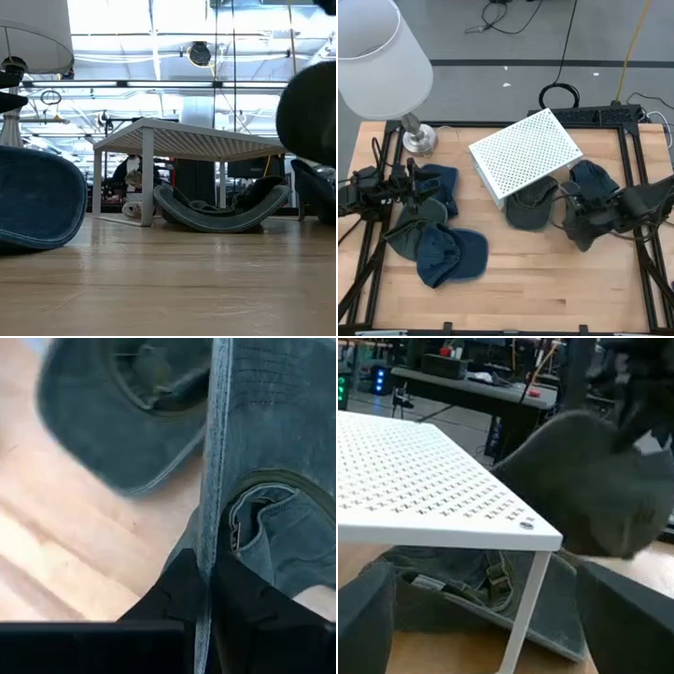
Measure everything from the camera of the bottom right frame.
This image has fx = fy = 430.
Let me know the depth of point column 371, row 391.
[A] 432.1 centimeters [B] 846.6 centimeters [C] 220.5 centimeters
A
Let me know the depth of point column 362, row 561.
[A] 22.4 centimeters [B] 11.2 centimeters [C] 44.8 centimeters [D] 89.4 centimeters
C
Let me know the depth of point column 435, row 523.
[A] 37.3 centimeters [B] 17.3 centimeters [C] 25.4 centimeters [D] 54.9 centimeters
C
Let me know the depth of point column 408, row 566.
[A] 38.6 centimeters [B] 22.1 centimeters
A
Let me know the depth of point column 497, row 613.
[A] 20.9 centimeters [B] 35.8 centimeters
B
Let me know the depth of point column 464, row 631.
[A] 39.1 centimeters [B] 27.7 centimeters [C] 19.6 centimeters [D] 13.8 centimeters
A
